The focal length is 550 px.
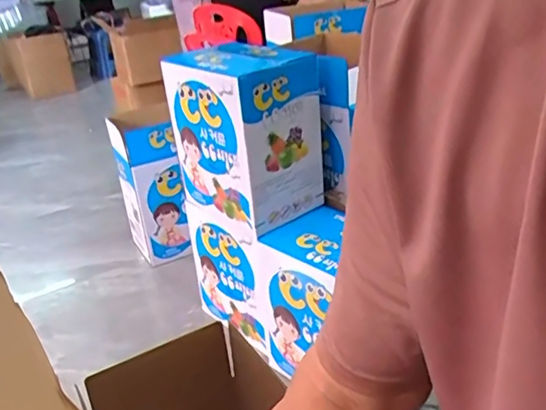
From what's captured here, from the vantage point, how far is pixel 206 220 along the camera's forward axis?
1387 millimetres

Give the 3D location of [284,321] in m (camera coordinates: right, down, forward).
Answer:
(0.027, 0.272, 1.275)

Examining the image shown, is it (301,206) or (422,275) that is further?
(301,206)

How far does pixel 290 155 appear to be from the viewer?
1241 mm

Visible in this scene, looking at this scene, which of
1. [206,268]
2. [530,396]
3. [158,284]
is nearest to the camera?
[530,396]

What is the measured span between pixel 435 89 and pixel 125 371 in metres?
0.634

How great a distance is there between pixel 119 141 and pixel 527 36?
65.07 inches

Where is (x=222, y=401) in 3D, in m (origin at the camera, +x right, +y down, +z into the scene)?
(-0.080, 0.311, 0.866)

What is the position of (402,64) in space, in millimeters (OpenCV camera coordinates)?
(61, -66, 256)

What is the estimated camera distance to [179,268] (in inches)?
73.79

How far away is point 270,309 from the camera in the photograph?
1.322 meters

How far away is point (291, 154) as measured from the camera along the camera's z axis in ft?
4.078

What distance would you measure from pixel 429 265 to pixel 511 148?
67 mm

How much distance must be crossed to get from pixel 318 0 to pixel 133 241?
1162 mm

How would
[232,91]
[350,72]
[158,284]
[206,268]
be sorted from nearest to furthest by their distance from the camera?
[232,91], [350,72], [206,268], [158,284]

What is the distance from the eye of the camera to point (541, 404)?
0.723 ft

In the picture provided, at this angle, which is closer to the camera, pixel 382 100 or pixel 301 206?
pixel 382 100

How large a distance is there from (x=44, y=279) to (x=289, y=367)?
1057 millimetres

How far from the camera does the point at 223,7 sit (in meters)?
2.278

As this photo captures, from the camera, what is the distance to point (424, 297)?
0.880 ft

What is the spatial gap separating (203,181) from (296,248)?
0.969ft

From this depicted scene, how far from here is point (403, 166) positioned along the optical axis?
0.854 ft
